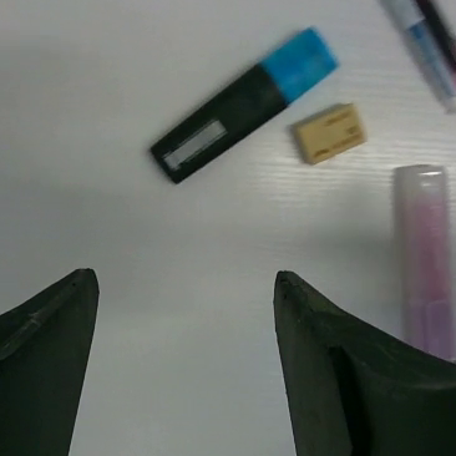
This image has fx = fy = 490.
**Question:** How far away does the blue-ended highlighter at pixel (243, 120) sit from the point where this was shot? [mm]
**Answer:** 251 millimetres.

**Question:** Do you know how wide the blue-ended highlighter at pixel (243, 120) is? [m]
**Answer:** 0.026 metres.

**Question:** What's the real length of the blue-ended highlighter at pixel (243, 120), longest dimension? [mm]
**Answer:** 106 millimetres.

